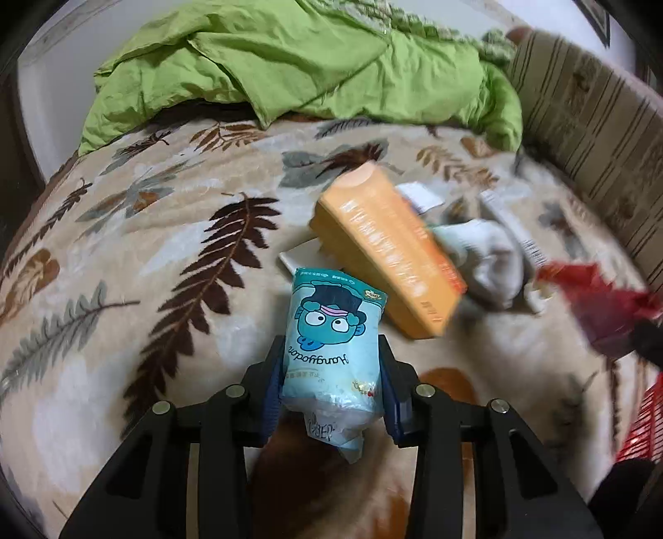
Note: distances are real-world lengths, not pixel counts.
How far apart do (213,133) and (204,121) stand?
0.064 m

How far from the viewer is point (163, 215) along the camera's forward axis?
19.7 centimetres

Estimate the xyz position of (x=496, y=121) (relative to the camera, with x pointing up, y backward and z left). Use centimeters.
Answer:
(37.6, -43.6, -40.2)

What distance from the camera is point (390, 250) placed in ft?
0.448

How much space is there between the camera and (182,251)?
0.174 meters

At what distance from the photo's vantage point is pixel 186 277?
161 millimetres

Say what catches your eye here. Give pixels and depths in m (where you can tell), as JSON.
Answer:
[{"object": "red mesh container", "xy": [642, 422]}, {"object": "pale blue tissue packet", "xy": [333, 348], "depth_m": 0.094}]

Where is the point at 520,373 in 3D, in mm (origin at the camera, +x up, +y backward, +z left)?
(-69, -133, -134)

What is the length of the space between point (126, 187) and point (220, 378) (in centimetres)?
28.7

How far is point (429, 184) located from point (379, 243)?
0.628ft

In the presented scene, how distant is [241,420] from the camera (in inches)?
2.62

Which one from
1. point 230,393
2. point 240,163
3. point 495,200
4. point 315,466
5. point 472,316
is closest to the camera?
point 230,393

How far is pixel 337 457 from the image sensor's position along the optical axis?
101 millimetres

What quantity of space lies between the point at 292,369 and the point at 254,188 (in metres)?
0.195

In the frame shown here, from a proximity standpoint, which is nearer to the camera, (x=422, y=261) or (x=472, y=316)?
(x=422, y=261)

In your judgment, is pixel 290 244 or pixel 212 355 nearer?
pixel 212 355

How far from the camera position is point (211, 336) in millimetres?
137

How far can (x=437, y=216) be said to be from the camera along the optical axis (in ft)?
0.770
